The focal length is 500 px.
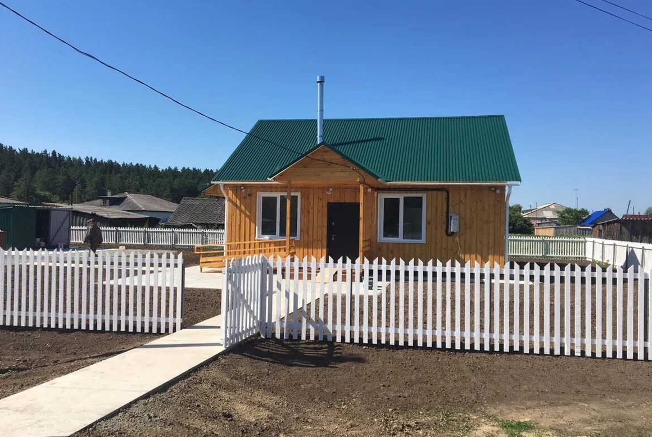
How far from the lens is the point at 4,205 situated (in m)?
28.2

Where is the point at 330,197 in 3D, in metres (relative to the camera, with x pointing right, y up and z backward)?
(0.13, 0.67, -15.86)

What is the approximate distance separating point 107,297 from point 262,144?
38.0 feet

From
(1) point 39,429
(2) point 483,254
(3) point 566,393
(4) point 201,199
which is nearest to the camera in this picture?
(1) point 39,429

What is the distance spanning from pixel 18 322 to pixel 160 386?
179 inches

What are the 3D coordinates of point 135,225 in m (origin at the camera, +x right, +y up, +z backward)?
(-22.93, -0.84, -60.20)

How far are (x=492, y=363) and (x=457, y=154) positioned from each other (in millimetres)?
10925

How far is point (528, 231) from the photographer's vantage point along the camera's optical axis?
1735 inches

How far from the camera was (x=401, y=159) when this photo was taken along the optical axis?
16493 millimetres

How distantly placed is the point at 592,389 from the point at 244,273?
14.6 ft

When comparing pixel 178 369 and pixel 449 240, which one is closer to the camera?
pixel 178 369

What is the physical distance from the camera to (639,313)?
20.9ft

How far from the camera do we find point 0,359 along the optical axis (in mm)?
6456

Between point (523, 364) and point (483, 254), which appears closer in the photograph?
point (523, 364)

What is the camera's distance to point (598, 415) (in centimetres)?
466

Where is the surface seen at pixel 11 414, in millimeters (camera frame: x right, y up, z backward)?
(-2694, -1683, -4302)

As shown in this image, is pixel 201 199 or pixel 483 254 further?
pixel 201 199

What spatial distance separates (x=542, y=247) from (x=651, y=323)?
21.3 meters

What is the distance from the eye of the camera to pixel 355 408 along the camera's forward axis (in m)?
4.79

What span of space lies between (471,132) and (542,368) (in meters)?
12.7

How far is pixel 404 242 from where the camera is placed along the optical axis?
15.3m

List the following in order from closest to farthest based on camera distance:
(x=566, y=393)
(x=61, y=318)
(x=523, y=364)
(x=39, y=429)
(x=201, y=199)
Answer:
(x=39, y=429) → (x=566, y=393) → (x=523, y=364) → (x=61, y=318) → (x=201, y=199)

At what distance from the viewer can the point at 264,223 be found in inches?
650
